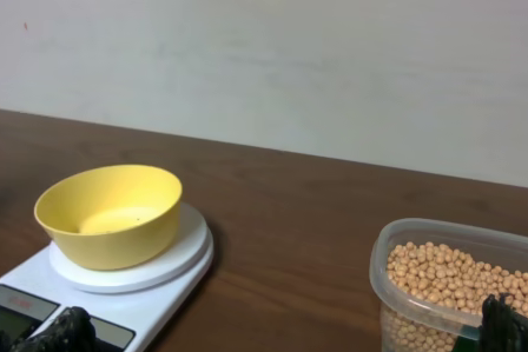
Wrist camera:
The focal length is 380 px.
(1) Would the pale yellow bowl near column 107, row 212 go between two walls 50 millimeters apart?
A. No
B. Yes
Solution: A
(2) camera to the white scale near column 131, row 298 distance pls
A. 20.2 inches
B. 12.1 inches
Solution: B
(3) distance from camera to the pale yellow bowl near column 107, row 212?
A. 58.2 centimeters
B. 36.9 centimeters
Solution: B
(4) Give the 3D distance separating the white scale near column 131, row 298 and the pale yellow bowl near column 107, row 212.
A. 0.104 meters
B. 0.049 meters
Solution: A
